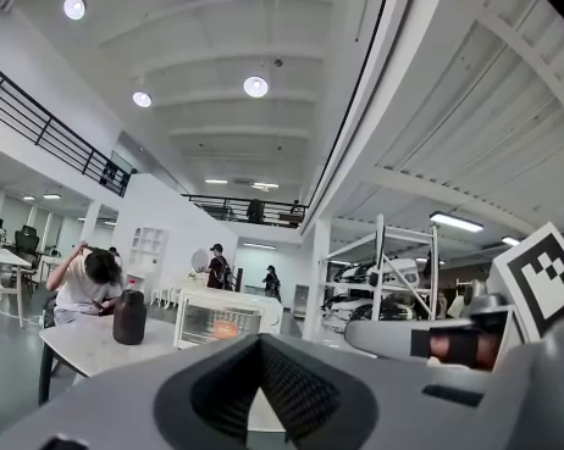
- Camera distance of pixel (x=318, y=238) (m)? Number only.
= 3.52
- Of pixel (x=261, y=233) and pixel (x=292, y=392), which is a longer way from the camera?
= pixel (x=261, y=233)
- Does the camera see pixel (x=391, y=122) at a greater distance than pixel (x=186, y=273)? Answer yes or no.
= no
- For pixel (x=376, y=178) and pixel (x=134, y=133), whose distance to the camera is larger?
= pixel (x=134, y=133)
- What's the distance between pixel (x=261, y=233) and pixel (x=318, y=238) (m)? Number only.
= 2.88
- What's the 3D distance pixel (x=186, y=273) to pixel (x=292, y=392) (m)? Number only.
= 4.51
